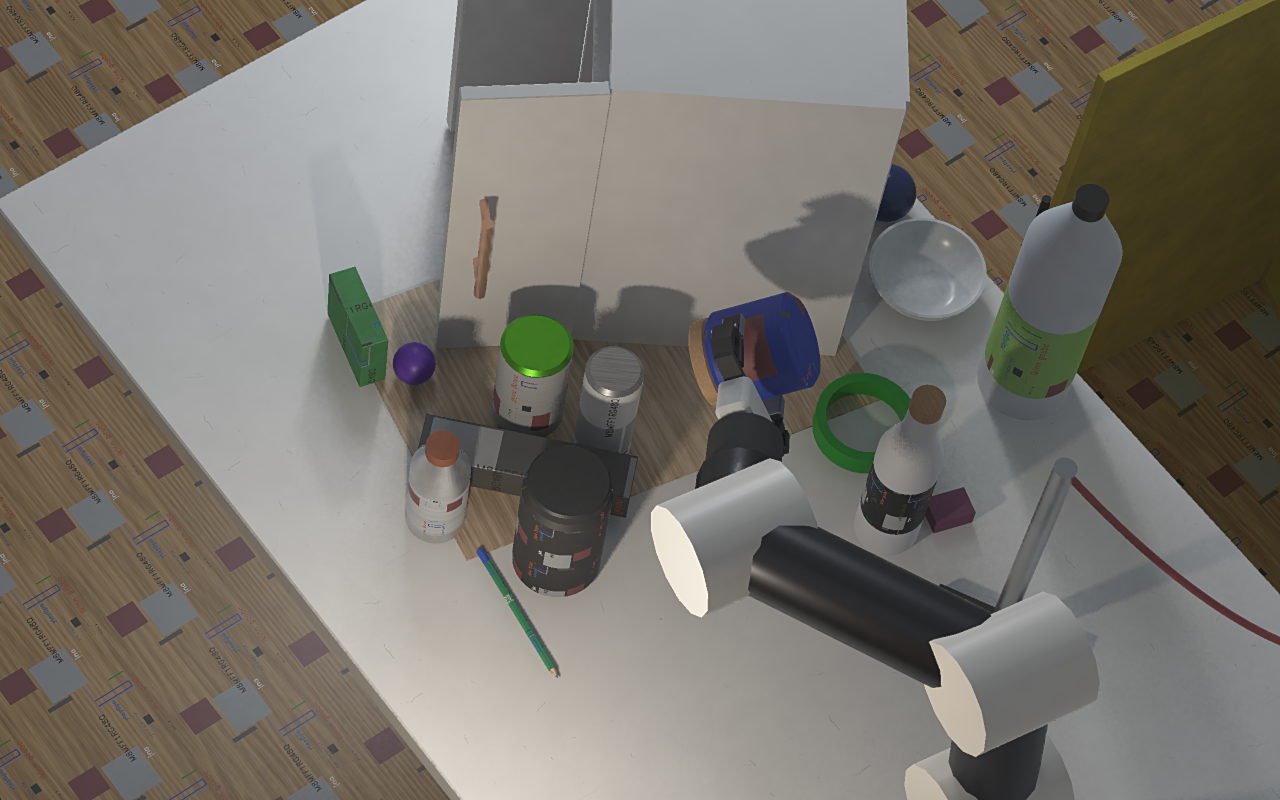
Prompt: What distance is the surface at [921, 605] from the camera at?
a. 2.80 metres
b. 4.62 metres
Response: a

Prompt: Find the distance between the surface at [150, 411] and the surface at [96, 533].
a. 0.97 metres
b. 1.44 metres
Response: a

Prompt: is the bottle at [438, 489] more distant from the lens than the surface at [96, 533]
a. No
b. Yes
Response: a

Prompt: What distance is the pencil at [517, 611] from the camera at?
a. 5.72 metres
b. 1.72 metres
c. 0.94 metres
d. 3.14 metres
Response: d

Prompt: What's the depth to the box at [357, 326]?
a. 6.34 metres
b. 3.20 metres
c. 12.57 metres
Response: b

